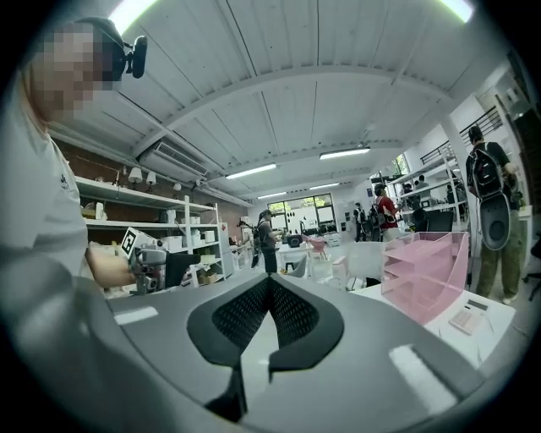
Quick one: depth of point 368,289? ~579 mm.
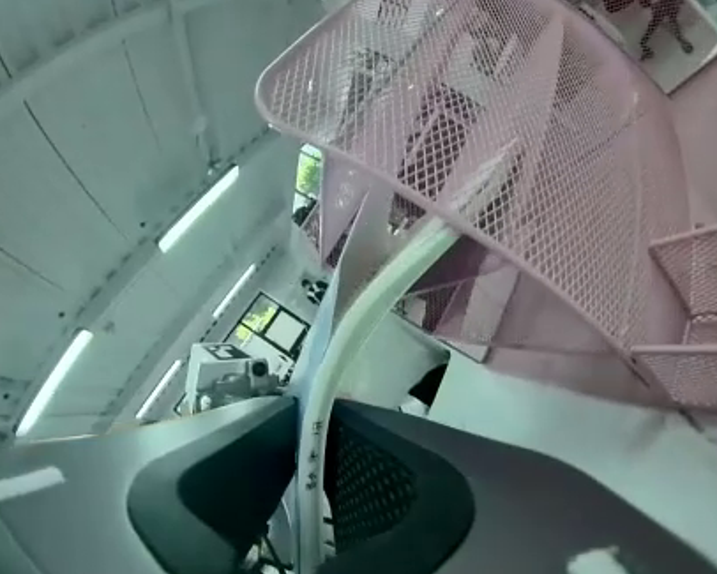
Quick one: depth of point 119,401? ~2917 mm.
